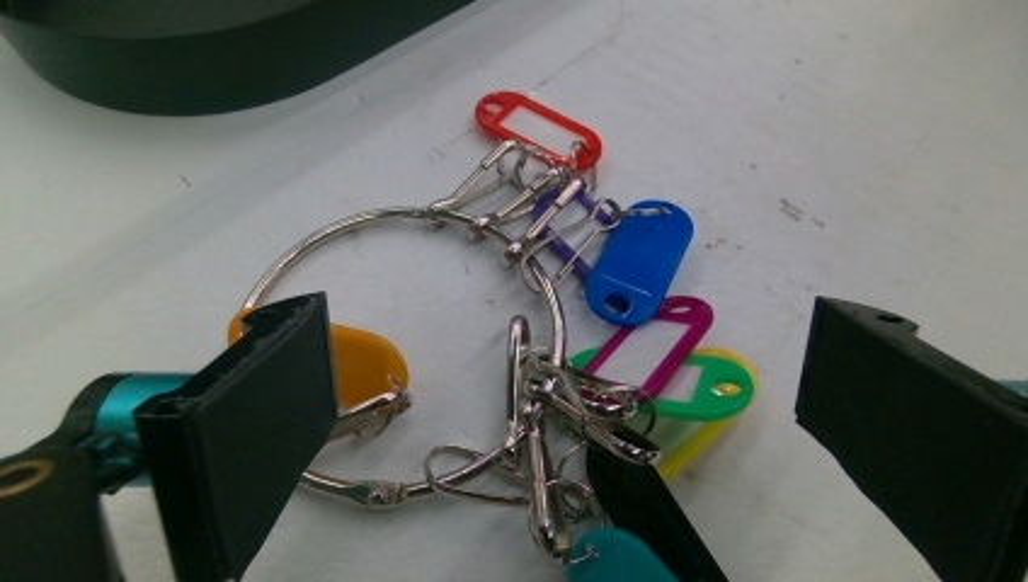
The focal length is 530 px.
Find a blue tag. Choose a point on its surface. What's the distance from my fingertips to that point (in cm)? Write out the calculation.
Where the fingertips would meet: pixel (559, 325), depth ≈ 11.4 cm
Blue tag: pixel (648, 243), depth ≈ 15.8 cm
Forward = object depth - fingertip depth = 15.8 - 11.4 = 4.4 cm
Right of the fingertips ≈ 3.1 cm
Down from the fingertips ≈ -2.2 cm
Distance = sqrt(forward^2 + right^2 + down^2) = sqrt(4.4^2 + 3.1^2 + (-2.2)^2) = 5.8 cm
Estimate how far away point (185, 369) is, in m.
0.138
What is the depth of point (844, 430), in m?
0.086
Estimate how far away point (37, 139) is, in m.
0.173
